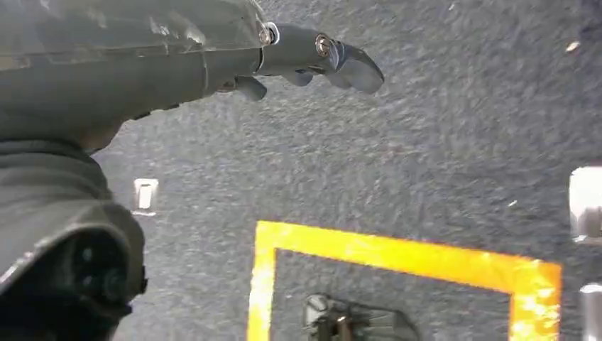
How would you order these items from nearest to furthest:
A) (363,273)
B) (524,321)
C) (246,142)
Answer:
(524,321) → (363,273) → (246,142)

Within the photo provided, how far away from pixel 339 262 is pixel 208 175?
44.0 cm

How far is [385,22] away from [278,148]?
0.360m

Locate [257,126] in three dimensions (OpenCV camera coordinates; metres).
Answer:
(-0.109, -0.115, 0.784)

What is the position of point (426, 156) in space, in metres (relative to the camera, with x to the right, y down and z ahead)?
(0.236, -0.029, 0.576)

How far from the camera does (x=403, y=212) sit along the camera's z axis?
584mm

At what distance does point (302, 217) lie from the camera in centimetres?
69.4

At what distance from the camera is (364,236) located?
2.024ft

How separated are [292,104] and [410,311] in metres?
0.501

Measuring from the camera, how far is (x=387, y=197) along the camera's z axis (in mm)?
603

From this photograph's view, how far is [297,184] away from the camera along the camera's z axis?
0.709m

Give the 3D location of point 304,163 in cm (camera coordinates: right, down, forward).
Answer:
(1.1, -1.9, 70.4)

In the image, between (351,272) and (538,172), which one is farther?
(351,272)

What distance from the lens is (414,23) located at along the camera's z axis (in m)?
0.618

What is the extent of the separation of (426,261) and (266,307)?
1.263 ft

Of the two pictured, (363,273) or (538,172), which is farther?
(363,273)

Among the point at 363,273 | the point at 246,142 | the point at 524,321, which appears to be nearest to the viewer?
the point at 524,321

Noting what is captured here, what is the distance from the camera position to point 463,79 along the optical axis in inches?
22.08

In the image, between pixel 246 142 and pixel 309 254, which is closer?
pixel 309 254

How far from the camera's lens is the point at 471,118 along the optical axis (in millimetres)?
546

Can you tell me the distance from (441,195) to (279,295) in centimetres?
41.7

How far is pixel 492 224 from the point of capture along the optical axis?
510mm

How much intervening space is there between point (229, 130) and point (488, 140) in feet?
1.965
